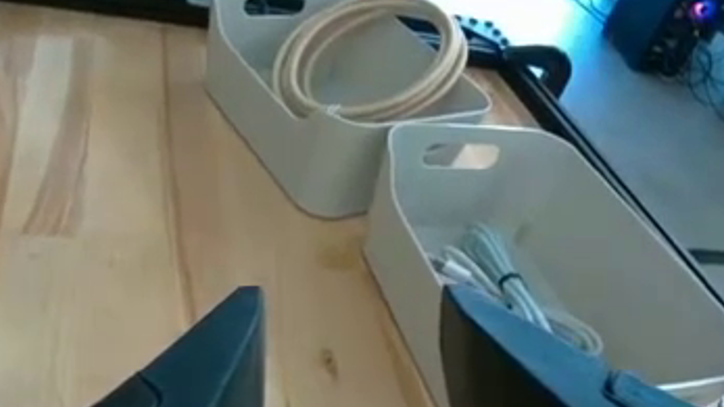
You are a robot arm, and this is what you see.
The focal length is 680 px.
Operator: Need the left-right offset of the white bin located at <318, 151> wrt the fingertips. I need it in millimeters.
Robot: The side-to-side move that centers the gripper on the white bin located at <318, 151> is 2 mm to the left.
Operator: how far in front of the tool tip is the white bin located at <318, 151>, along the approach
I need it in millimeters.
Robot: The forward distance from the fingertips along the approach axis to the white bin located at <318, 151> is 316 mm.
